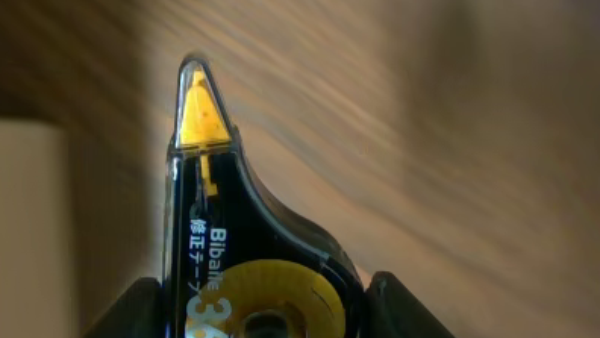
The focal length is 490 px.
[request] what is distance of pixel column 315, row 64 to the camera
[reply] The distance from the camera to pixel column 315, row 64 is 24.9 cm.
[request] Find the distance between pixel column 293, row 103 and the camera.
[reply] The camera is separated from pixel column 293, row 103 by 25.0 cm.
[request] Work out whether pixel column 103, row 223 or pixel column 184, row 159 is the more distant one.
[reply] Of the pair pixel column 103, row 223 and pixel column 184, row 159, the one farther out is pixel column 103, row 223.
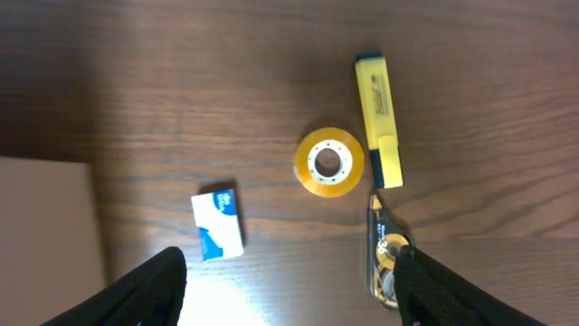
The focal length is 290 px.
[request] what is distance of pixel column 549, row 248 to the camera
[reply] The distance from the camera to pixel column 549, row 248 is 26.2 cm.
[request] Find the distance between pixel column 533, row 294 and the camera.
[reply] The camera is separated from pixel column 533, row 294 by 25.9 cm.
[request] Work out whether pixel column 87, row 267 or pixel column 501, row 81 is the more distant one.
[reply] Of the pair pixel column 87, row 267 and pixel column 501, row 81, the one farther out is pixel column 501, row 81.
